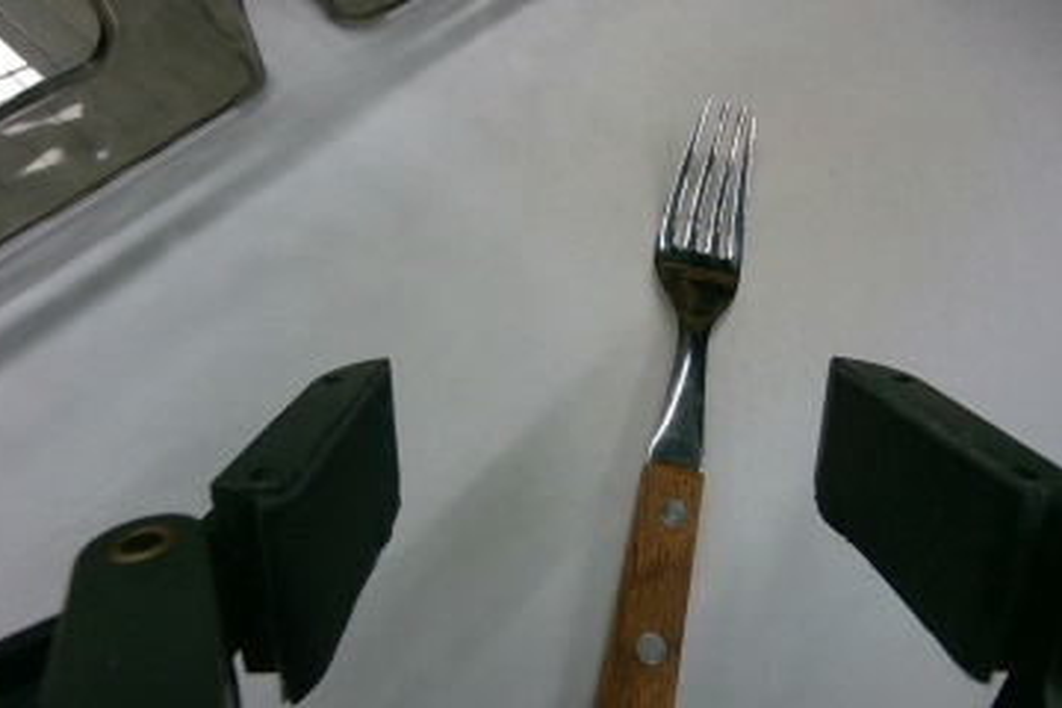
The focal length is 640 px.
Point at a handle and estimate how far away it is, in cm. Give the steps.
Location: (650, 612)
Endpoints: (619, 582), (686, 595)
Span in pixels = √((686 - 619)² + (595 - 582)²) = 68 px
Physical span ≈ 1.4 cm
Depth = focal length × physical span / span in pixels = 640 × 1.4 / 68 = 13.2 cm
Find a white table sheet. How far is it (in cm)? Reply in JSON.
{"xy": [402, 216], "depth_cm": 16.9}
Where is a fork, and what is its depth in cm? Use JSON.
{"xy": [697, 255], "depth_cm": 17.4}
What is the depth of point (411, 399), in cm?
14.9
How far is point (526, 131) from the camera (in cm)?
18.6
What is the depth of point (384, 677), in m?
0.12
